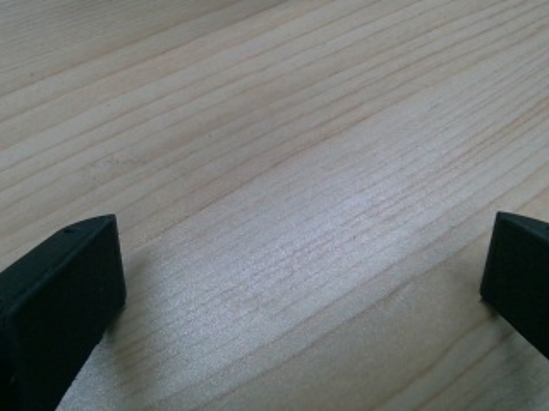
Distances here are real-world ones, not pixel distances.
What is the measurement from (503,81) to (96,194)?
16.5cm

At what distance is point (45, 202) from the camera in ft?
0.41

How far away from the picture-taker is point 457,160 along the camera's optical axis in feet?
0.45

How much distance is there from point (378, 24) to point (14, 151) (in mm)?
161

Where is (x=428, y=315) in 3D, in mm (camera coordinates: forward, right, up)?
(110, 45, -32)

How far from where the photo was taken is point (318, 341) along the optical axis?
0.11 meters

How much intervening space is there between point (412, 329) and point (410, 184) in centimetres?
4.9

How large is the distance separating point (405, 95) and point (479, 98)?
29 millimetres

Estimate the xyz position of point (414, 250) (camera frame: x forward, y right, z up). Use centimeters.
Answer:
(11.9, 4.4, -1.4)

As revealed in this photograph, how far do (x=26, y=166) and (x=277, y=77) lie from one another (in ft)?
0.33

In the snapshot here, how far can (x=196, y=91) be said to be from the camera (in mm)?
149

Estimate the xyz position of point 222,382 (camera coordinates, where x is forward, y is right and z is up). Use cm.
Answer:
(10.0, -1.4, -4.8)

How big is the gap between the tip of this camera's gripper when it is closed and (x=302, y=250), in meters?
0.009

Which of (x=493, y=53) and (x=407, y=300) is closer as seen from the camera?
(x=407, y=300)

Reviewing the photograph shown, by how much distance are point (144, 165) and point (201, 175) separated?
0.070 ft

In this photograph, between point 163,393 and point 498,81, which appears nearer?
point 163,393

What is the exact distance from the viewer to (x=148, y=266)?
0.377 feet

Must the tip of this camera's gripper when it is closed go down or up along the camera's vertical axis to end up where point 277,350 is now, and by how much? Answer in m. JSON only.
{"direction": "down", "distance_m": 0.033}

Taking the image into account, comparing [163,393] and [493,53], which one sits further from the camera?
[493,53]

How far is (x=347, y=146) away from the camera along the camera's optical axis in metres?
0.14

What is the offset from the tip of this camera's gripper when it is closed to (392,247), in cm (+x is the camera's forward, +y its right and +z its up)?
(0.6, 3.1, -0.6)

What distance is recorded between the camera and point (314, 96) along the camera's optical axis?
0.487ft

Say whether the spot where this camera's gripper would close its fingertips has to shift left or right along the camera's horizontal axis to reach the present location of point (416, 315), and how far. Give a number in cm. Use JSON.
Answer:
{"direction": "right", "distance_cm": 3.5}

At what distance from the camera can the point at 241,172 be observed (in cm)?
13.2

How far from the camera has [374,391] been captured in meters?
0.10
